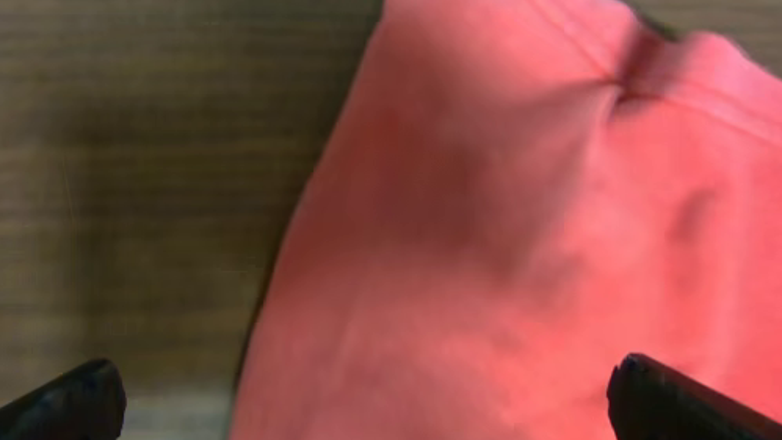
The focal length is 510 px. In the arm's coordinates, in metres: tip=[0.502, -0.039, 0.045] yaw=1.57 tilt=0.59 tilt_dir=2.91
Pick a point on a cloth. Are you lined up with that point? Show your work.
Cloth: pixel (585, 196)
Spot straight below the gripper: (335, 339)
Gap right in the image ≈ 0.080 m
Gap up in the image ≈ 0.044 m
Image right, in the arm's axes = (cos(yaw), sin(yaw)) = (cos(1.57), sin(1.57)) = (0.001, 1.000)
Image up, in the arm's axes = (-sin(yaw), cos(yaw)) = (-1.000, 0.001)
Move = gap right × image right + gap up × image up = 0.080 × (0.001, 1.000) + 0.044 × (-1.000, 0.001) = (-0.044, 0.080) m
Goal = tip + move = (0.502, -0.039) + (-0.044, 0.080) = (0.458, 0.041) m
Length of the move = √((-0.044)² + 0.080²) = 0.091 m
Lined up (within 0.02 m)? 0.091 ≥ 0.02, so no
